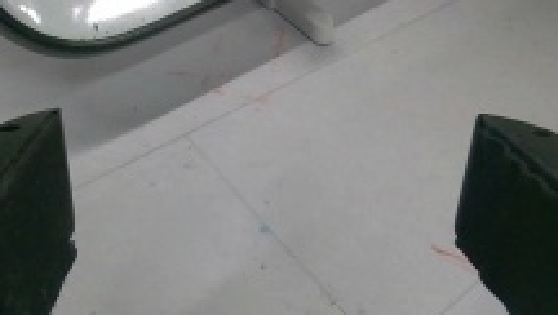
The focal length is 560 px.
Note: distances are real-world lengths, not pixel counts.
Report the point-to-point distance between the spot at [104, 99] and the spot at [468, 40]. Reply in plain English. Roughly 152 mm in a straight line.
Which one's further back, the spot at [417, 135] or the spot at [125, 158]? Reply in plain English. The spot at [417, 135] is the farther one.
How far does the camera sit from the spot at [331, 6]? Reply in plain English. Looks like 242 mm.
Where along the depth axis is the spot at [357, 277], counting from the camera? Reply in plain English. That's 163 mm.
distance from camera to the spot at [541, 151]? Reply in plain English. About 93 mm from the camera.
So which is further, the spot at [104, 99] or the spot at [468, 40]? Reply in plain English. I think the spot at [468, 40].
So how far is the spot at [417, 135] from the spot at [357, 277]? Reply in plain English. Looks like 64 mm.
